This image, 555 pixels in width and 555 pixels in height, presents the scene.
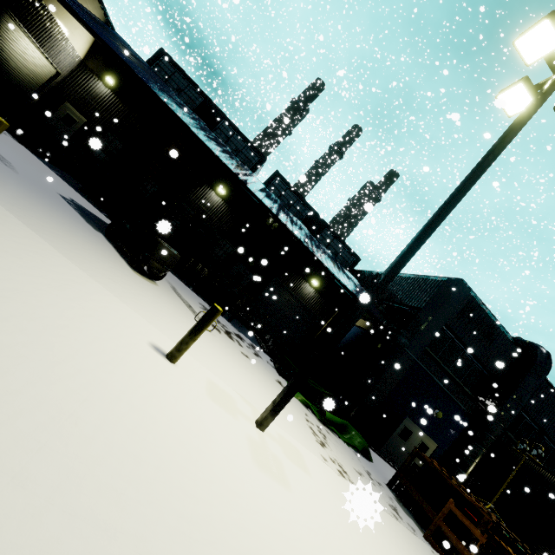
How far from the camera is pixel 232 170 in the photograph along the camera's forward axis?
13.8 metres

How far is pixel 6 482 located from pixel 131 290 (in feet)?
17.9

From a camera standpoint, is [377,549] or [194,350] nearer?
[377,549]

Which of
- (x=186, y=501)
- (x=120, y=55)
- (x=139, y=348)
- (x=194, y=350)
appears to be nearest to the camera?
(x=186, y=501)

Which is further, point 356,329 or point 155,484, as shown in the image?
point 356,329

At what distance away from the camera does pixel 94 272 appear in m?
5.77

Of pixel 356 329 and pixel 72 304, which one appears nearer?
pixel 72 304

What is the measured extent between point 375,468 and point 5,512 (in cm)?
1291

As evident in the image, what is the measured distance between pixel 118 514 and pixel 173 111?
14663mm

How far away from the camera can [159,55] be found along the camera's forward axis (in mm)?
20562

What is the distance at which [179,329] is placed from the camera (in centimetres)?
693

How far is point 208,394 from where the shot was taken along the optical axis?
4613mm

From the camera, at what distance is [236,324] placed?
50.0ft

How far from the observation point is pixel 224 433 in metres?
3.93

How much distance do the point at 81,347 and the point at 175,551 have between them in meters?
2.18

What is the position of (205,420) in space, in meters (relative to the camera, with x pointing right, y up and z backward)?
(-0.99, -1.98, -3.84)

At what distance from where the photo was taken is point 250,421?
498 centimetres

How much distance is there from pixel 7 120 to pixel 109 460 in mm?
16367

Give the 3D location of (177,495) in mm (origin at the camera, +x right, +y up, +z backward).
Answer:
(-871, -1896, -2412)

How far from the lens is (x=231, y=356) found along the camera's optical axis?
8.52m

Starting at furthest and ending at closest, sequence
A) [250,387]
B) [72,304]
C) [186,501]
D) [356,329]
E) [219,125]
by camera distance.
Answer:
[219,125], [356,329], [250,387], [72,304], [186,501]

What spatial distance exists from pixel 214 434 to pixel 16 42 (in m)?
20.7

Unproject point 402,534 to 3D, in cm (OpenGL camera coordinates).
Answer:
(282, -579, -625)
